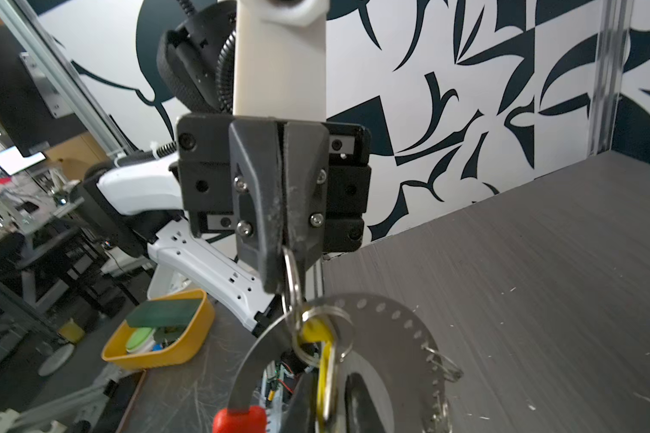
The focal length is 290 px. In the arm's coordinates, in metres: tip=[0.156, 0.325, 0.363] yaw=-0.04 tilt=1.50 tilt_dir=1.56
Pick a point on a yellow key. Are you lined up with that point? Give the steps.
Yellow key: pixel (323, 363)
Going straight down, the gripper lands at: (328, 386)
Gap right in the picture: about 0.003 m
Gap up in the picture: about -0.001 m
Picture right, in the arm's axes = (cos(yaw), sin(yaw)) = (cos(-0.04), sin(-0.04)) = (0.999, -0.040)
Picture up, in the arm's axes = (-sin(yaw), cos(yaw)) = (0.040, 0.999)
Move = gap right * picture right + gap up * picture up = 0.003 * (0.999, -0.040) + (-0.001) * (0.040, 0.999) = (0.003, -0.001) m
Target = tip + move = (0.156, 0.325) + (0.003, -0.001) = (0.159, 0.324) m
Distance to move = sqrt(0.003^2 + (-0.001)^2) = 0.003 m
Lined up (within 0.02 m)? 0.003 < 0.02, so yes
